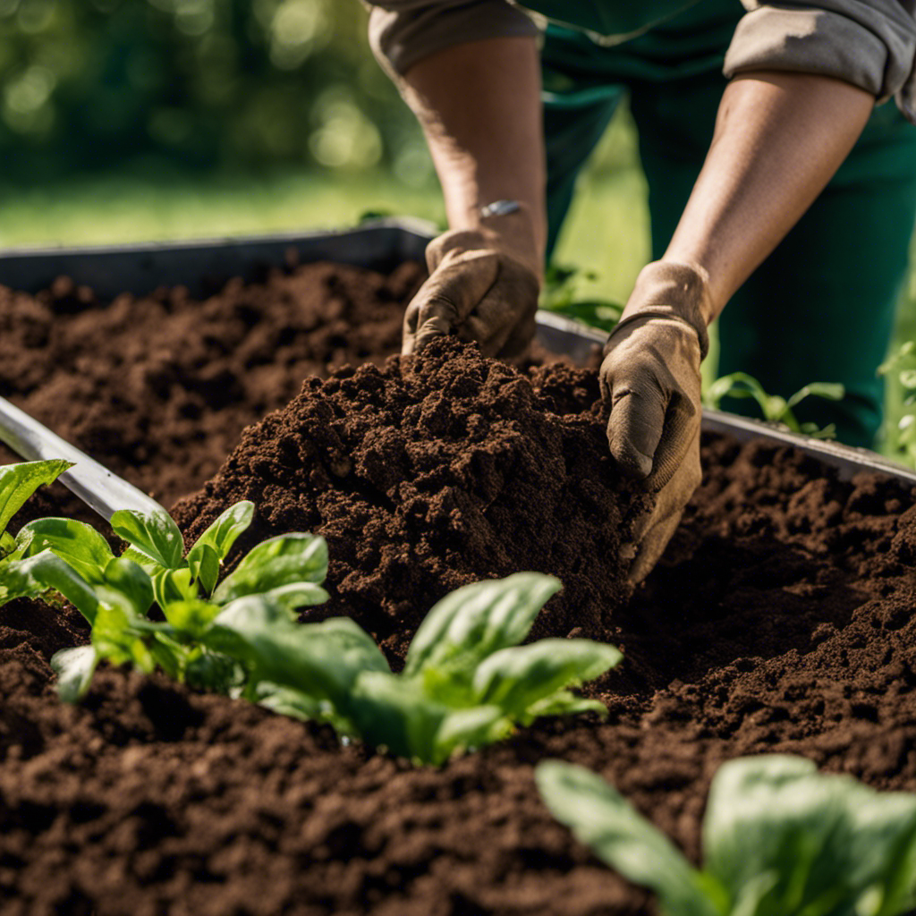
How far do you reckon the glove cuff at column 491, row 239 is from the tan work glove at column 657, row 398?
25.5 centimetres

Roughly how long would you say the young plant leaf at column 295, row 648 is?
8.3 centimetres

